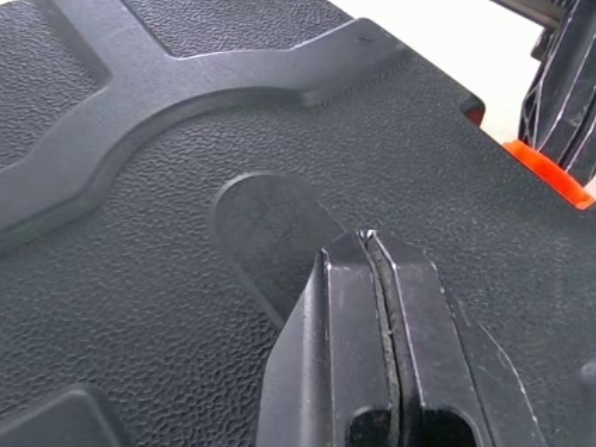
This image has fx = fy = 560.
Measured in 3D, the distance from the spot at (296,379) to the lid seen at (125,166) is 7.1 cm.
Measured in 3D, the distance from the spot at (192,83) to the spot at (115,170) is 2.8 cm.
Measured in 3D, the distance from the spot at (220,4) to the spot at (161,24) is 1.8 cm.
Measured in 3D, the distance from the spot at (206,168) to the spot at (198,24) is 5.1 cm.
